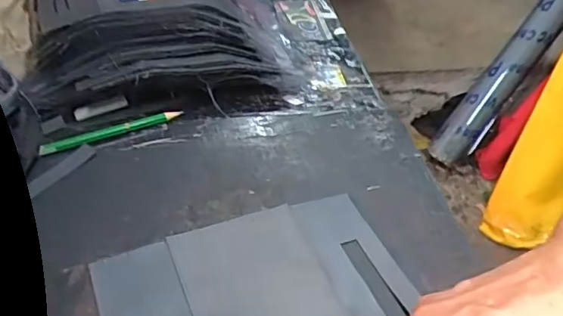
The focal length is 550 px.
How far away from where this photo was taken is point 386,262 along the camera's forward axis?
0.35 m

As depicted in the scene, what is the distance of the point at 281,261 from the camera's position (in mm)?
341

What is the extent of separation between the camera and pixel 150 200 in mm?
380

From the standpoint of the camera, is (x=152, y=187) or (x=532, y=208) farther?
(x=532, y=208)

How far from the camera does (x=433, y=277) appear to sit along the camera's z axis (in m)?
0.34

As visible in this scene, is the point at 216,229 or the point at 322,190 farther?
the point at 322,190

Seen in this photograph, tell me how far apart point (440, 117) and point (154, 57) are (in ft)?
5.36

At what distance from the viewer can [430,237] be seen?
0.36 m

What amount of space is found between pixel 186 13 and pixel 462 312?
34.1 cm

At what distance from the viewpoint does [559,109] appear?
1.51 meters

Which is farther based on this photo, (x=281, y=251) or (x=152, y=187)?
(x=152, y=187)

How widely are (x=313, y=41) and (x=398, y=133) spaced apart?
19.5cm

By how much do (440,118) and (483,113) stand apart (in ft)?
0.64

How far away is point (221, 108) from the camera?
497 mm

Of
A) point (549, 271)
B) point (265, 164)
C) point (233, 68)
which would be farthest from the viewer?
point (233, 68)

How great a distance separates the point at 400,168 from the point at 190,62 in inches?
7.80

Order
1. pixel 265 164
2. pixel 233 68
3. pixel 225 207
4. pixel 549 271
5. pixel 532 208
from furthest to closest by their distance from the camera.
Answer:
pixel 532 208
pixel 233 68
pixel 265 164
pixel 225 207
pixel 549 271

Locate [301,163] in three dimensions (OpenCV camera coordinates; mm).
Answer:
(15, 4, 413)

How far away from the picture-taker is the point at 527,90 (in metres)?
1.78

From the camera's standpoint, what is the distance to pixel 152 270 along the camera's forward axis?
0.33 meters

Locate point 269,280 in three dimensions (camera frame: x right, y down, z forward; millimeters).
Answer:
(-7, 74, 330)

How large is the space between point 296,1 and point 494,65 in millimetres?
1257

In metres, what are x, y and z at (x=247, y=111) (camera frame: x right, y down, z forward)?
(-0.032, -0.043, 0.501)
